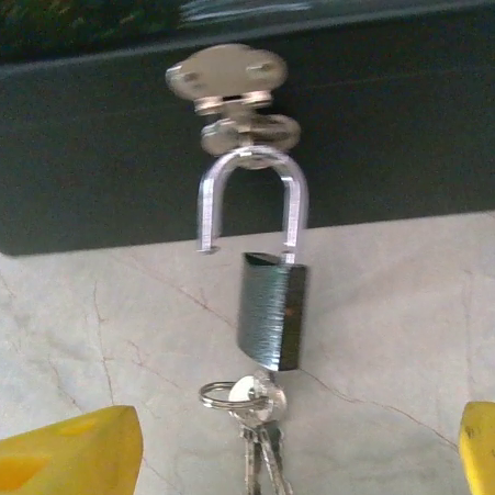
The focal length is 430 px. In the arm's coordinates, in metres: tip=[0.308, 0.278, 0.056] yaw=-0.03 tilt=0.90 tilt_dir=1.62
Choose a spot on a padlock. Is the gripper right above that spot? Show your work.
Padlock: at (271, 318)
Spot straight below the gripper: (312, 439)
Error right in the image ~ -0.009 m
Error up in the image ~ 0.028 m
Image right, in the arm's axes = (cos(yaw), sin(yaw)) = (cos(-0.03), sin(-0.03)) = (1.000, -0.030)
Image up, in the arm's axes = (-sin(yaw), cos(yaw)) = (0.030, 1.000)
Move = error right * image right + error up * image up = -0.009 * (1.000, -0.030) + 0.028 * (0.030, 1.000) = (-0.008, 0.028) m
Target = tip + move = (0.308, 0.278) + (-0.008, 0.028) = (0.300, 0.306) m
Length of the move = sqrt((-0.008)**2 + 0.028**2) = 0.029 m
Lined up (within 0.02 m)? 0.029 >= 0.02, so no
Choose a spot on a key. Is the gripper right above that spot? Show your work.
Key: at (251, 395)
Spot straight below the gripper: (312, 439)
Error right in the image ~ -0.019 m
Error up in the image ~ 0.012 m
Image right, in the arm's axes = (cos(yaw), sin(yaw)) = (cos(-0.03), sin(-0.03)) = (1.000, -0.030)
Image up, in the arm's axes = (-sin(yaw), cos(yaw)) = (0.030, 1.000)
Move = error right * image right + error up * image up = -0.019 * (1.000, -0.030) + 0.012 * (0.030, 1.000) = (-0.019, 0.013) m
Target = tip + move = (0.308, 0.278) + (-0.019, 0.013) = (0.289, 0.291) m
Length of the move = sqrt((-0.019)**2 + 0.013**2) = 0.023 m
Lined up (within 0.02 m)? 0.023 >= 0.02, so no
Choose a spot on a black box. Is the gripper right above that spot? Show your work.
Black box: at (440, 121)
Spot straight below the gripper: (312, 439)
Error right in the image ~ 0.038 m
Error up in the image ~ 0.071 m
Image right, in the arm's axes = (cos(yaw), sin(yaw)) = (cos(-0.03), sin(-0.03)) = (1.000, -0.030)
Image up, in the arm's axes = (-sin(yaw), cos(yaw)) = (0.030, 1.000)
Move = error right * image right + error up * image up = 0.038 * (1.000, -0.030) + 0.071 * (0.030, 1.000) = (0.040, 0.070) m
Target = tip + move = (0.308, 0.278) + (0.040, 0.070) = (0.348, 0.348) m
Length of the move = sqrt(0.040**2 + 0.070**2) = 0.081 m
Lined up (within 0.02 m)? 0.081 >= 0.02, so no
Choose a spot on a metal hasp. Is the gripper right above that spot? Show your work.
Metal hasp: at (226, 75)
Spot straight below the gripper: (312, 439)
Error right in the image ~ -0.011 m
Error up in the image ~ 0.066 m
Image right, in the arm's axes = (cos(yaw), sin(yaw)) = (cos(-0.03), sin(-0.03)) = (1.000, -0.030)
Image up, in the arm's axes = (-sin(yaw), cos(yaw)) = (0.030, 1.000)
Move = error right * image right + error up * image up = -0.011 * (1.000, -0.030) + 0.066 * (0.030, 1.000) = (-0.009, 0.066) m
Target = tip + move = (0.308, 0.278) + (-0.009, 0.066) = (0.299, 0.344) m
Length of the move = sqrt((-0.009)**2 + 0.066**2) = 0.067 m
Lined up (within 0.02 m)? 0.067 >= 0.02, so no
